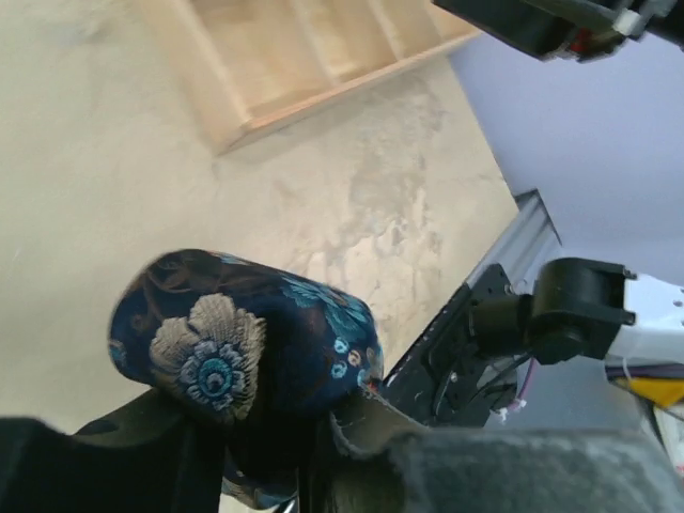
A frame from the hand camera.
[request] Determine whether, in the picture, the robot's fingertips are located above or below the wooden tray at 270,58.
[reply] below
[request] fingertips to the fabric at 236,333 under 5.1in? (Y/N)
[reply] Y
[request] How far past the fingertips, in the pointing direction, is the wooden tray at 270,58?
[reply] 13.0in
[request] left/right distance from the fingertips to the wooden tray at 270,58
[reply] 0.6in to the left
